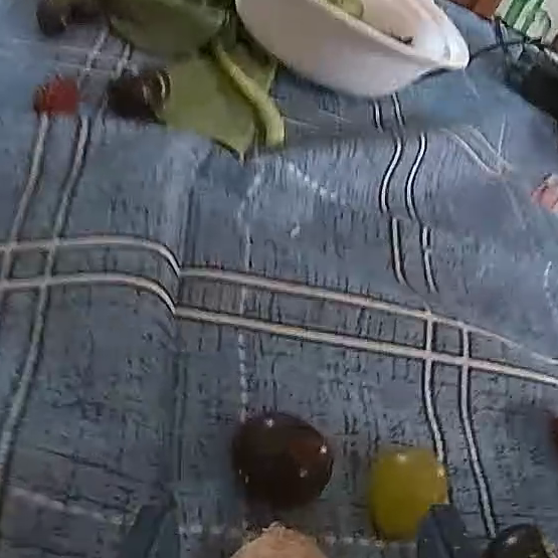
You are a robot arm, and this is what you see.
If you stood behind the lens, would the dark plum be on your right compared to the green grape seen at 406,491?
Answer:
No
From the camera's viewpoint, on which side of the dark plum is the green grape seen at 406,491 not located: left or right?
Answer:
Left
